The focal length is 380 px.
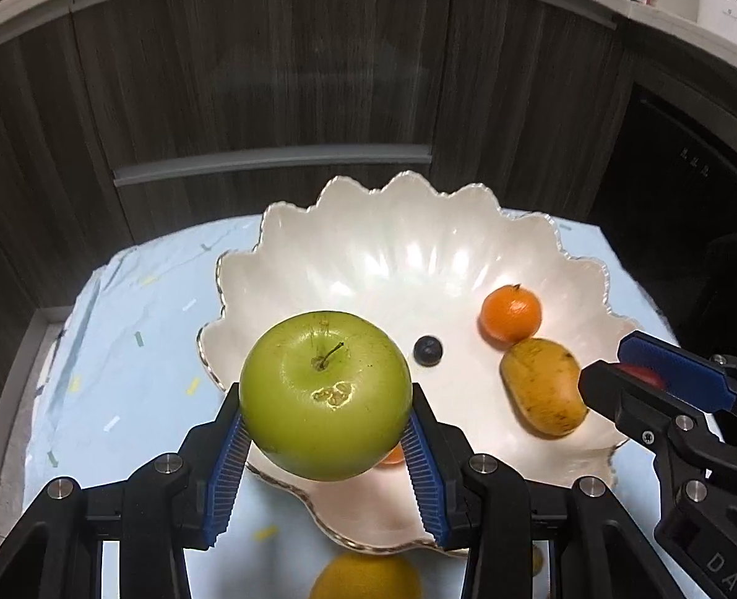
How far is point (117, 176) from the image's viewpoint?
54.5cm

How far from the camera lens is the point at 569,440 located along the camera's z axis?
0.209 metres

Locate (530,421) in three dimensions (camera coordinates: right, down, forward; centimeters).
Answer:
(10.6, 7.8, 22.2)

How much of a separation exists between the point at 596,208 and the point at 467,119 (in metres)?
0.370

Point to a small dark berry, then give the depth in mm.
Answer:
[429,351], 256 mm

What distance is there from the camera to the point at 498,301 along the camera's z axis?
0.262 meters

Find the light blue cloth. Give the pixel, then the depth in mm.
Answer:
[132,370], 231 mm

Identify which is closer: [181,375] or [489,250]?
[181,375]

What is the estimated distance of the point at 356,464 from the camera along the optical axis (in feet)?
0.288

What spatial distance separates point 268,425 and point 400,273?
0.240 metres

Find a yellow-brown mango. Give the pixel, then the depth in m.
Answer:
(544, 387), 0.215 m

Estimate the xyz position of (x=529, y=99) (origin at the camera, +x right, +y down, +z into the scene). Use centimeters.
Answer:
(30.3, -35.8, 58.2)

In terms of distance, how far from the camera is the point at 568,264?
275 mm

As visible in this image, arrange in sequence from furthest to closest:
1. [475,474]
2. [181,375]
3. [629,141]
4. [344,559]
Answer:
[629,141] → [181,375] → [344,559] → [475,474]

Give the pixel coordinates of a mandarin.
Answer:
(510, 314)

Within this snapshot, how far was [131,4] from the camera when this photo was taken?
1.126 ft

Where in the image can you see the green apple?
[327, 395]

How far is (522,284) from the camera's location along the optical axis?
0.298 meters

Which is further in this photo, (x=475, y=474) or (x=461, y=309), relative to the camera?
(x=461, y=309)

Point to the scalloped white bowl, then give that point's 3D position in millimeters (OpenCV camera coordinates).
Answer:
[583,271], at (170, -21, 264)

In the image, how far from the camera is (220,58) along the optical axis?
0.451 meters

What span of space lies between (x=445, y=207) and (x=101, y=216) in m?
0.644
